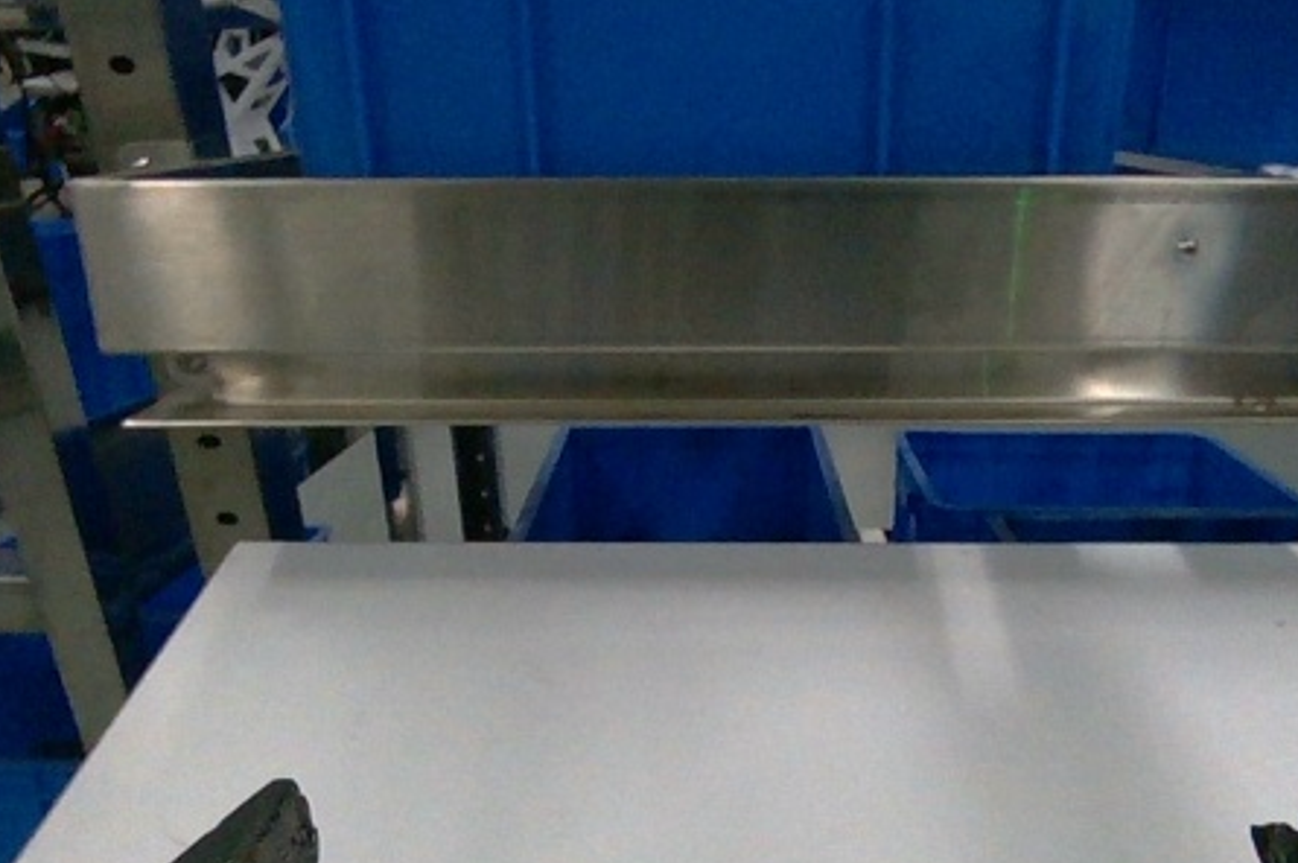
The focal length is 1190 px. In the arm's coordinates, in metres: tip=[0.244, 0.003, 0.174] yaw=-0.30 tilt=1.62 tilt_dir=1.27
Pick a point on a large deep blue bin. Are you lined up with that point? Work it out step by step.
Large deep blue bin: pixel (681, 7)
Spot straight below the gripper: below the image
Gap right in the image ≈ -0.017 m
Gap up in the image ≈ 0.409 m
Image right, in the arm's axes = (cos(yaw), sin(yaw)) = (cos(-0.30), sin(-0.30)) = (0.955, -0.296)
Image up, in the arm's axes = (-sin(yaw), cos(yaw)) = (0.296, 0.955)
Move = gap right × image right + gap up × image up = -0.017 × (0.955, -0.296) + 0.409 × (0.296, 0.955) = (0.105, 0.396) m
Target = tip + move = (0.244, 0.003) + (0.105, 0.396) = (0.349, 0.399) m
Length of the move = √(0.105² + 0.396²) = 0.410 m
Lined up (within 0.02 m)? 0.410 ≥ 0.02, so no
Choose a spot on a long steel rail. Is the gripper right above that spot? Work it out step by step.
Long steel rail: pixel (856, 293)
Spot straight below the gripper: below the image
Gap right in the image ≈ 0.050 m
Gap up in the image ≈ 0.385 m
Image right, in the arm's axes = (cos(yaw), sin(yaw)) = (cos(-0.30), sin(-0.30)) = (0.955, -0.296)
Image up, in the arm's axes = (-sin(yaw), cos(yaw)) = (0.296, 0.955)
Move = gap right × image right + gap up × image up = 0.050 × (0.955, -0.296) + 0.385 × (0.296, 0.955) = (0.162, 0.353) m
Target = tip + move = (0.244, 0.003) + (0.162, 0.353) = (0.406, 0.356) m
Length of the move = √(0.162² + 0.353²) = 0.388 m
Lined up (within 0.02 m)? 0.388 ≥ 0.02, so no
